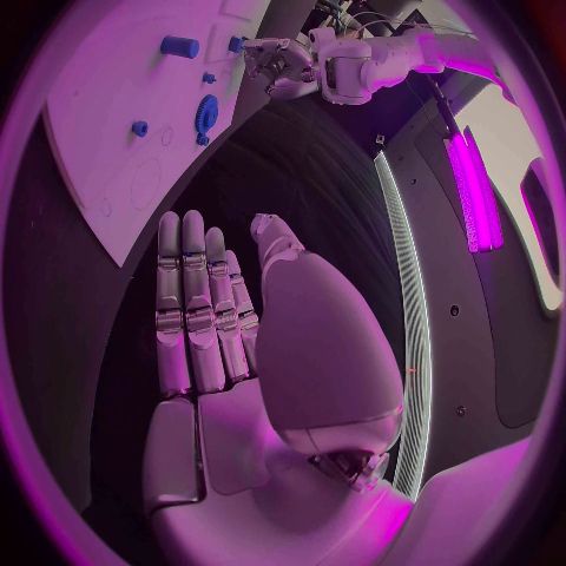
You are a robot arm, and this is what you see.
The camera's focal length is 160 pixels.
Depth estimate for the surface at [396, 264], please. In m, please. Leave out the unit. 1.702
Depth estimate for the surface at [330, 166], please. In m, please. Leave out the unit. 1.284
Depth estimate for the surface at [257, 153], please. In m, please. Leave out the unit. 0.784
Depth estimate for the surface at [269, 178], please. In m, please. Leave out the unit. 0.774
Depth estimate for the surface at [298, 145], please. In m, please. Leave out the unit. 1.079
